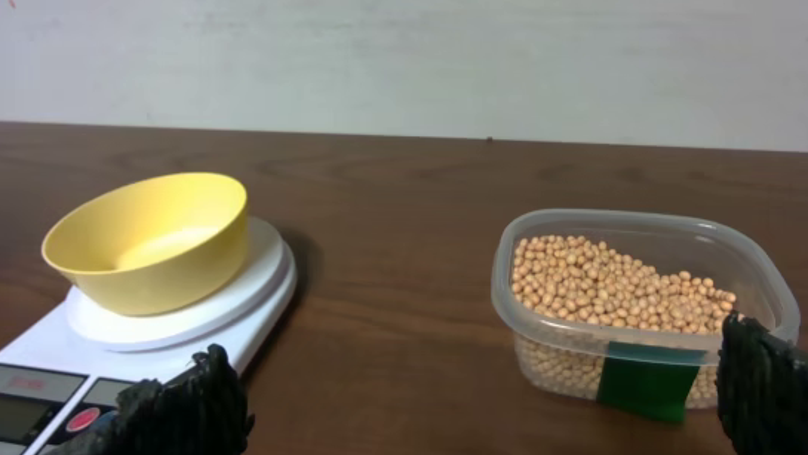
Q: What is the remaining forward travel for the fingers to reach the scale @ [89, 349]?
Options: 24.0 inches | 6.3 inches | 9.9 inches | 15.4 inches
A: 6.3 inches
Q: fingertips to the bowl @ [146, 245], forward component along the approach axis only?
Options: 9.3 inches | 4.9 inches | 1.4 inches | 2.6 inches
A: 9.3 inches
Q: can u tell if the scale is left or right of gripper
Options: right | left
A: left
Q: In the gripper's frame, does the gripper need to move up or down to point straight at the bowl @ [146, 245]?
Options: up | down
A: down
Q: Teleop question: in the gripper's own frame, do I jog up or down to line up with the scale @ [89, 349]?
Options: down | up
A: down
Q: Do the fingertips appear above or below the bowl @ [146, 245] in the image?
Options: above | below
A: below
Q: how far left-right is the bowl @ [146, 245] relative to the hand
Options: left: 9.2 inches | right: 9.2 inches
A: left: 9.2 inches
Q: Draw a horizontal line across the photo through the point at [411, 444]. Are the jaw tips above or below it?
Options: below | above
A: above
